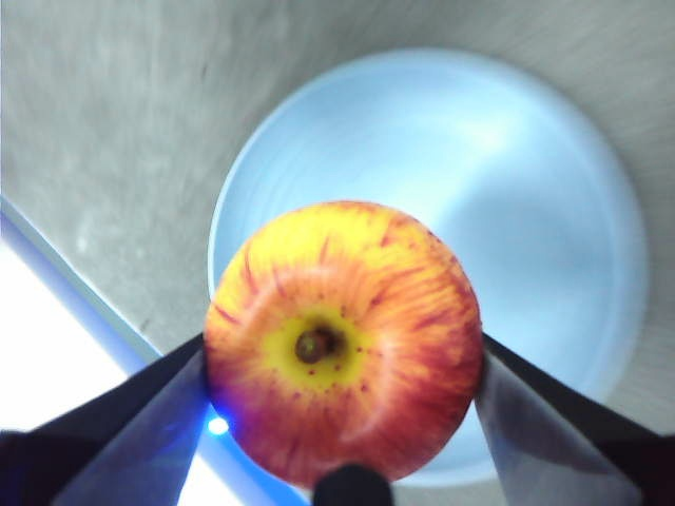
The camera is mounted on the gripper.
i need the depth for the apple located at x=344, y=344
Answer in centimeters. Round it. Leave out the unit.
11
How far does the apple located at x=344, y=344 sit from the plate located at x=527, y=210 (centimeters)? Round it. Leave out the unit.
15
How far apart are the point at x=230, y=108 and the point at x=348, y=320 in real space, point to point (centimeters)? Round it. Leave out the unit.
21
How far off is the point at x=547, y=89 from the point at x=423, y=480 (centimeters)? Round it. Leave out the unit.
19
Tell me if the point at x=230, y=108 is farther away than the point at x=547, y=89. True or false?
true
